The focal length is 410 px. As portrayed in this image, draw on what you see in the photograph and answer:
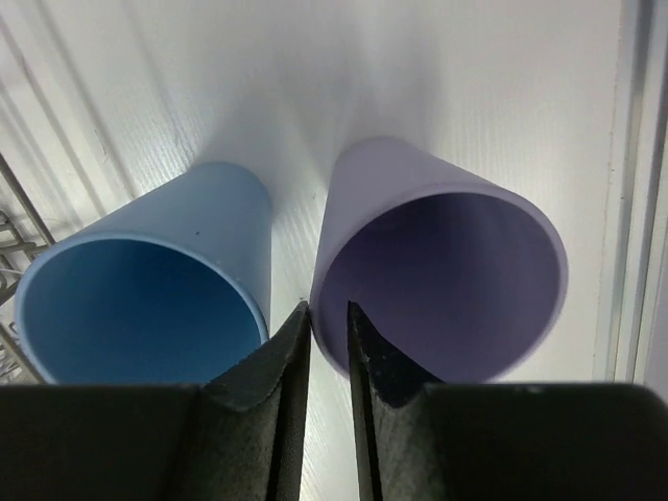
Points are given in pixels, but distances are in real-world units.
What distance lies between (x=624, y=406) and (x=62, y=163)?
0.931 feet

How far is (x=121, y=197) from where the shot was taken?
0.821 feet

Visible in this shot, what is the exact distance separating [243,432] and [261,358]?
0.046 m

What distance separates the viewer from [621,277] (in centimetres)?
29.6

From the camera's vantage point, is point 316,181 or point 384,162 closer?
point 384,162

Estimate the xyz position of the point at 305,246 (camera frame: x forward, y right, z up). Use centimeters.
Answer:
(26.9, -1.7, 0.3)

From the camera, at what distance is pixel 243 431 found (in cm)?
4.6

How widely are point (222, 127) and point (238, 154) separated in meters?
0.017

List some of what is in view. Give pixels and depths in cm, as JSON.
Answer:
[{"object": "lavender cup", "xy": [449, 282], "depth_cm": 19.5}, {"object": "blue cup", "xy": [146, 303], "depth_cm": 20.2}]

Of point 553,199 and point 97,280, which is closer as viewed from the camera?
point 97,280

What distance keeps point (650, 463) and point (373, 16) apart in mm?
225

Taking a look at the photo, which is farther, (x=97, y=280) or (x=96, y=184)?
(x=96, y=184)

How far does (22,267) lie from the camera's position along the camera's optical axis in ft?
0.881

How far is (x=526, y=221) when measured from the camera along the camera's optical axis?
0.142 m

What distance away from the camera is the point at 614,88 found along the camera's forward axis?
22.8 centimetres

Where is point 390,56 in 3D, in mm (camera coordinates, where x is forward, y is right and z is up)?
(217, 32, 104)

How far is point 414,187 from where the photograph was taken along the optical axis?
11.8 cm

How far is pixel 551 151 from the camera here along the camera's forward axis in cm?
24.4
